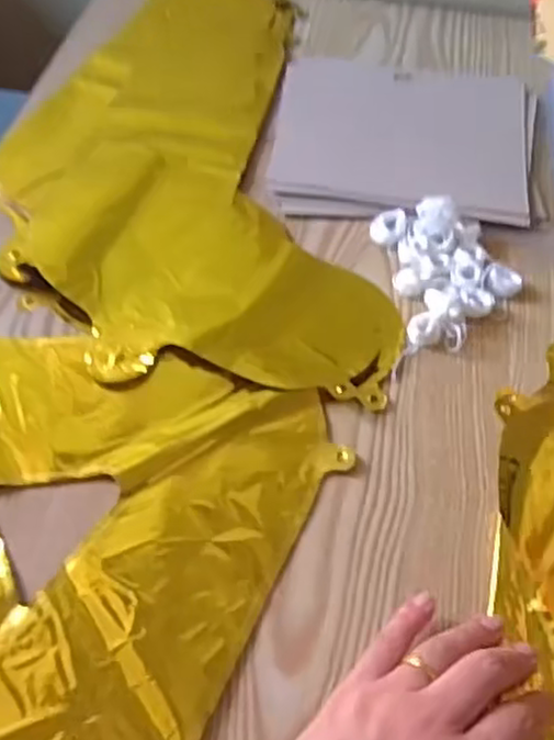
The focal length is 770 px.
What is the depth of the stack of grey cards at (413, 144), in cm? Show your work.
Endpoints: (269, 135), (532, 149)
Actual size ≈ 21.0 cm
Size in the image = √((532 - 269)² + (149 - 135)²) = 263 px
Distance = focal length × actual size / size in the image = 770 × 21.0 / 263 = 61.5 cm
